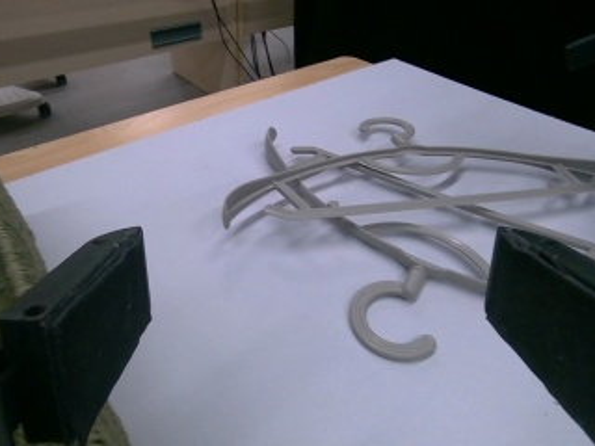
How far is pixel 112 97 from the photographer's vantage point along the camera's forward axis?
1.828 m

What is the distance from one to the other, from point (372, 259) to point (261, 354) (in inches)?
4.97

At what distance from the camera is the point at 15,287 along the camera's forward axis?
0.450ft

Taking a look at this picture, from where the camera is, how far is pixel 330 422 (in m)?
0.234

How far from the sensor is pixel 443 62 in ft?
3.637

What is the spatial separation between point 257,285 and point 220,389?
0.281ft

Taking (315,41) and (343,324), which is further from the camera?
(315,41)

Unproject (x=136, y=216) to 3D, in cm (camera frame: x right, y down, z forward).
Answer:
(-14.5, -0.6, 35.5)

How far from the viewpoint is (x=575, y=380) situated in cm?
7.4

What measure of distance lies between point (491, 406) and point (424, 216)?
179 mm

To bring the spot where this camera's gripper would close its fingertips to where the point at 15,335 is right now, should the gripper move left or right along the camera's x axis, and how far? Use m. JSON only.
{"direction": "left", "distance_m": 0.046}

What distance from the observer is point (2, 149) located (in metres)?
1.453

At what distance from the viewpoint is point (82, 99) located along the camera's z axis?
5.869 feet

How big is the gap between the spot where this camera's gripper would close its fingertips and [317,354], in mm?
173

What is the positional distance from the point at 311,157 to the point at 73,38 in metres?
1.191

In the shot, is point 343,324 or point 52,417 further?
point 343,324

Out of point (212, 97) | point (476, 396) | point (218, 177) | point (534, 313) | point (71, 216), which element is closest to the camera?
point (534, 313)

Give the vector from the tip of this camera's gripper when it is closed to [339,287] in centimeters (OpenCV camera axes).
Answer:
(2.8, 4.2, 19.8)

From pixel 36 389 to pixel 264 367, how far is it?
0.684 ft

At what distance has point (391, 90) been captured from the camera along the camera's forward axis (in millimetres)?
605

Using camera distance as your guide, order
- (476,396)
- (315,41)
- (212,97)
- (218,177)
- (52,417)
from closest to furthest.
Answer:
(52,417) → (476,396) → (218,177) → (212,97) → (315,41)

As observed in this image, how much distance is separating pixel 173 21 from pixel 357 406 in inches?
61.05

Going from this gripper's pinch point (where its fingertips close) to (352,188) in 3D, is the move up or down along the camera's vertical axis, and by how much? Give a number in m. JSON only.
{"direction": "up", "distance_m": 0.042}

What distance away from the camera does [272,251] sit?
335 mm

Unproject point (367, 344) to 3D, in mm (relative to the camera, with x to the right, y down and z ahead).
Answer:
(46, 81, 272)

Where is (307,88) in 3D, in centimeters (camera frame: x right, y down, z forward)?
(1.4, -19.7, 59.1)

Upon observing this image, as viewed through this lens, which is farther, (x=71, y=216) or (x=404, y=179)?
(x=404, y=179)
